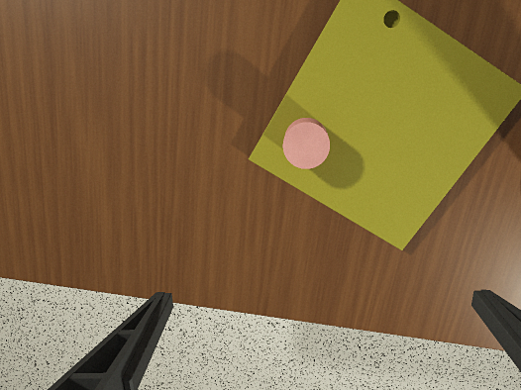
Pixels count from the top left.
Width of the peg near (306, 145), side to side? 4.0 cm
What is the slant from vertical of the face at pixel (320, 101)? 90°
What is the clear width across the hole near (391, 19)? 1.4 cm
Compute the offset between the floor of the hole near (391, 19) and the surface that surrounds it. 0.9 cm
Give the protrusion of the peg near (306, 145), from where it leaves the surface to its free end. 3.2 cm
